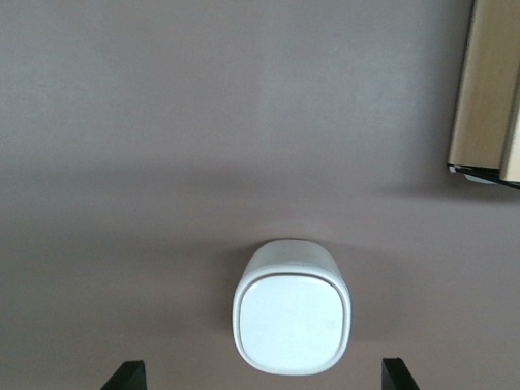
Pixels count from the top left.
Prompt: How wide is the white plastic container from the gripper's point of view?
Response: Approximately 13.0cm.

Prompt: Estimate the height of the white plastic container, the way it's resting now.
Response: It's 13.4cm tall.

